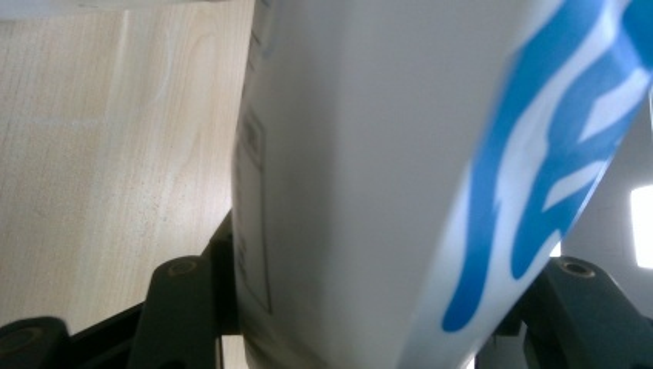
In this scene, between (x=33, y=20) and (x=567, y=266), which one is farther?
(x=33, y=20)

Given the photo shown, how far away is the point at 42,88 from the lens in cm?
11.9

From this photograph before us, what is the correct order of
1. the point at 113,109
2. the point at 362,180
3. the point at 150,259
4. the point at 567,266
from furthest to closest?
the point at 150,259 → the point at 113,109 → the point at 567,266 → the point at 362,180

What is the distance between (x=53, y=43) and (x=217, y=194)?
0.431ft

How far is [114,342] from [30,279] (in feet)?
0.256

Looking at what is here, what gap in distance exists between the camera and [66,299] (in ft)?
0.423

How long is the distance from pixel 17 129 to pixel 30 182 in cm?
1.8

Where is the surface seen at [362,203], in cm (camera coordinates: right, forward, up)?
(0.5, 4.9, -0.3)

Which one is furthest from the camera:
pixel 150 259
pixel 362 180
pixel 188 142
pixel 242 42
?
pixel 242 42

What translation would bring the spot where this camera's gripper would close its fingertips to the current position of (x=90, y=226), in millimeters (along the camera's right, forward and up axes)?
(-107, 26, -11)

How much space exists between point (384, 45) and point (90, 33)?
149mm

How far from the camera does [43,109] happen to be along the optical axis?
0.120 meters

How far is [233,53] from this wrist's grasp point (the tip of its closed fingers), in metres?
0.198

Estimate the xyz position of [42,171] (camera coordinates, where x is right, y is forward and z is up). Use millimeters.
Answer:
(-102, 120, 5)

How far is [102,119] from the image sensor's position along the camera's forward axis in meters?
0.144

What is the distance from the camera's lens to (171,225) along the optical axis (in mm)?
190

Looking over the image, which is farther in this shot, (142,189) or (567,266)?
(142,189)

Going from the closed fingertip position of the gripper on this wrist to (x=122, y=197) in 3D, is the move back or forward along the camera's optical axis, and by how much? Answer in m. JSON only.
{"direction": "forward", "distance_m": 0.043}

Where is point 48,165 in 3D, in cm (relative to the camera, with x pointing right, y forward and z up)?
(-10.2, 12.2, 0.7)

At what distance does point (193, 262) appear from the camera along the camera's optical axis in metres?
0.075

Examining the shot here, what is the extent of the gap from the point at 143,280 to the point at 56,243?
5.2cm

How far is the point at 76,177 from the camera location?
0.132 m

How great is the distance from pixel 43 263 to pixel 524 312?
0.502 feet

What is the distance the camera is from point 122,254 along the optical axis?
155 millimetres

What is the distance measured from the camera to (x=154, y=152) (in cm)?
17.6

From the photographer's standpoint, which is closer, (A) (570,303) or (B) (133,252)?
(A) (570,303)

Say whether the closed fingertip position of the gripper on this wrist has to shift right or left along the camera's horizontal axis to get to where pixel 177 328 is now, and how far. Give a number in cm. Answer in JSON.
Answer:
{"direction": "left", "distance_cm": 3.4}
